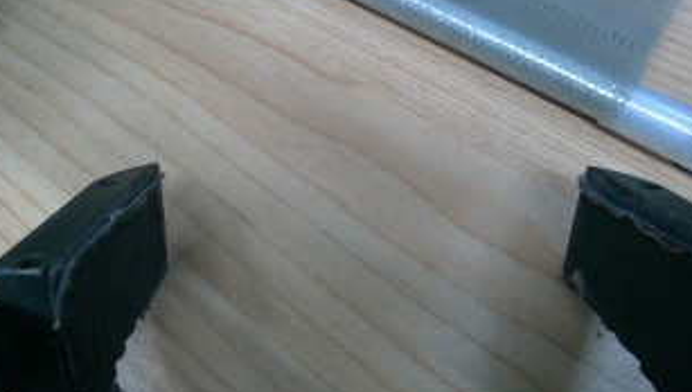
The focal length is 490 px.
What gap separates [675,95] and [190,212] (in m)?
0.12

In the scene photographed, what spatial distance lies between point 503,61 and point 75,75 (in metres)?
0.11

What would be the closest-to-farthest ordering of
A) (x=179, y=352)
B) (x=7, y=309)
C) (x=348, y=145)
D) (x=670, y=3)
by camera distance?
(x=7, y=309)
(x=179, y=352)
(x=348, y=145)
(x=670, y=3)

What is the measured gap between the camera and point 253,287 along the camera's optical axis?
10.2cm

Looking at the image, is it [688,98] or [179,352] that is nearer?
[179,352]

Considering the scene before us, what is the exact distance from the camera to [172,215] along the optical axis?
108 mm

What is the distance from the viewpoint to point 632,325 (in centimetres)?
8.0

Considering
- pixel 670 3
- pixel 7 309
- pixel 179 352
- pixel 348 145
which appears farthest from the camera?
pixel 670 3

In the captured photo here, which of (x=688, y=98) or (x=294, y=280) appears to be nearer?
(x=294, y=280)

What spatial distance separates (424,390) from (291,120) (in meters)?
0.07

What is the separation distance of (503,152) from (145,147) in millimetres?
85

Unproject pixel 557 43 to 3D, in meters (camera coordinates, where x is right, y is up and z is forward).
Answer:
(0.056, 0.041, 0.132)

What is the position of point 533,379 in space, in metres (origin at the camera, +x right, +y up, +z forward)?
(0.036, -0.035, 0.098)

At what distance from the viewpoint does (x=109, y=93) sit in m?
0.12

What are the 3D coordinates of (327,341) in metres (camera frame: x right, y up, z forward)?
(-0.004, -0.029, 0.099)

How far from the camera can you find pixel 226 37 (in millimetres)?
129

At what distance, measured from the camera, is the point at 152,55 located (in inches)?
4.94

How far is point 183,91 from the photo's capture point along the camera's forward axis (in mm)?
121

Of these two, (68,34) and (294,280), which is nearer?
(294,280)

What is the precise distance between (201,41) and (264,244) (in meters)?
0.06

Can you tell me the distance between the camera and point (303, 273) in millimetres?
104

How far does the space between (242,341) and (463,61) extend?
0.290ft

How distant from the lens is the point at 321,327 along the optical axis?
0.327 feet
